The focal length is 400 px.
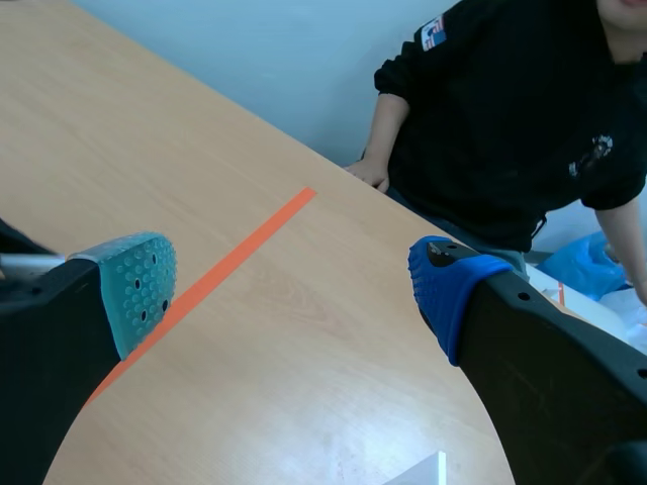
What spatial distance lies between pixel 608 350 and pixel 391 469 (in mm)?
357

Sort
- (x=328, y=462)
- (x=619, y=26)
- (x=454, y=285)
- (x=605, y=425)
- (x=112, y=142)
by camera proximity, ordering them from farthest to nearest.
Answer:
(x=619, y=26), (x=112, y=142), (x=328, y=462), (x=454, y=285), (x=605, y=425)

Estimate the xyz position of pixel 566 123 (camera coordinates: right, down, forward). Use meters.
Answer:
(0.410, -0.202, 0.677)

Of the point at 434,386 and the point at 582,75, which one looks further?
the point at 582,75

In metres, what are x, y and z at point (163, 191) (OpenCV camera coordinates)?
(-0.210, -0.061, 0.496)

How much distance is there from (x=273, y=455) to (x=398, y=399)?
144 millimetres

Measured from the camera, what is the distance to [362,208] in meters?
0.614

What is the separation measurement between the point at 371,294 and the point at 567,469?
43.2 cm

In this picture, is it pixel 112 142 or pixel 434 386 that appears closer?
pixel 434 386

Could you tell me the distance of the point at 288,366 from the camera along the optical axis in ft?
1.305

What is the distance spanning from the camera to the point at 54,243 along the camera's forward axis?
1.310 feet

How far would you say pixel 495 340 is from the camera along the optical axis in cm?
8.8

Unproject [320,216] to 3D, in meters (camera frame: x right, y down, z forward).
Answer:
(-0.013, -0.033, 0.567)

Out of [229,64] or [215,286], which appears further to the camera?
[229,64]

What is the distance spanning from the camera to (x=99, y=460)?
0.967ft

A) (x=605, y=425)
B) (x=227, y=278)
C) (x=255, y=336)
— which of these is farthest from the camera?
(x=227, y=278)

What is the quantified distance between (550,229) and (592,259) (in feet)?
0.803

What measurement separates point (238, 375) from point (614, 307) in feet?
6.033

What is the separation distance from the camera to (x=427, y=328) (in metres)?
0.493

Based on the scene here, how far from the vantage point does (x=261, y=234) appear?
1.655 feet

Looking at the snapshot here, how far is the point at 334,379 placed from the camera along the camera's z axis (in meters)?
0.405

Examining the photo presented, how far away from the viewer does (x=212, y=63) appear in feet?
3.356

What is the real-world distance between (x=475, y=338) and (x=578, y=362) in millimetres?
32
